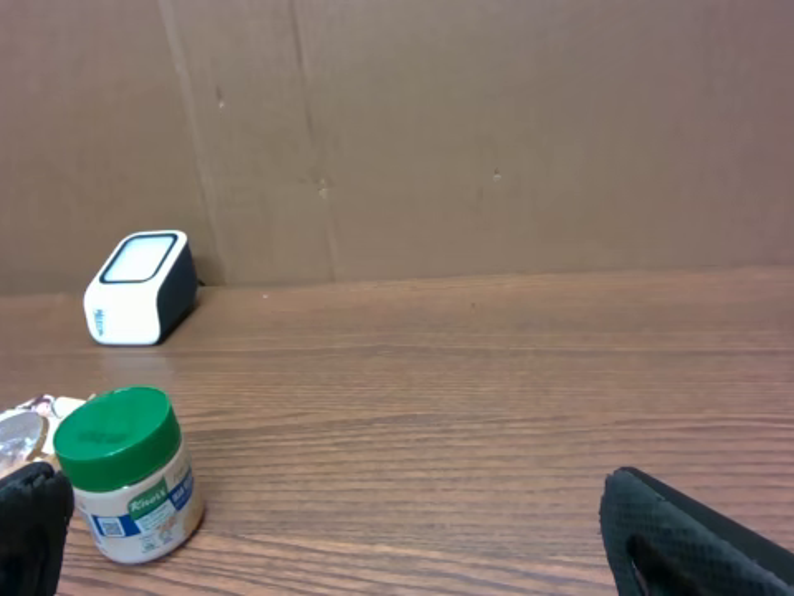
How wide should I open the fingers to get around the white barcode scanner at (139, 298)? A rough figure will do. -> Approx. 11 centimetres.
between the white barcode scanner at (139, 298) and the green-lidded jar at (116, 439) which is further from camera -> The white barcode scanner.
